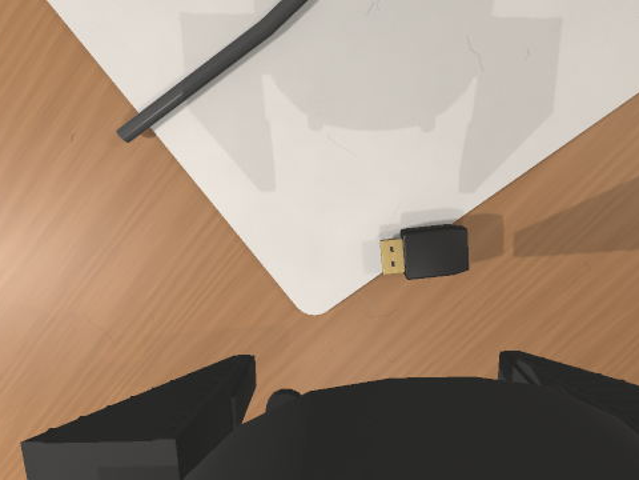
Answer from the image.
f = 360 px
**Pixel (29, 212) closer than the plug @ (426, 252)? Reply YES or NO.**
NO.

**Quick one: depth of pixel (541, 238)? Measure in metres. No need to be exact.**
0.15m or so.

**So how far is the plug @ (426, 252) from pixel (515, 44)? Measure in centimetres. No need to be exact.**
~9cm

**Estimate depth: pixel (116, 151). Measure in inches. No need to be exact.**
That's 6in.

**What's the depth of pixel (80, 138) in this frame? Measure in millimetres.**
153mm from the camera.

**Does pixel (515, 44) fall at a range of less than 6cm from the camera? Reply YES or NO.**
NO.

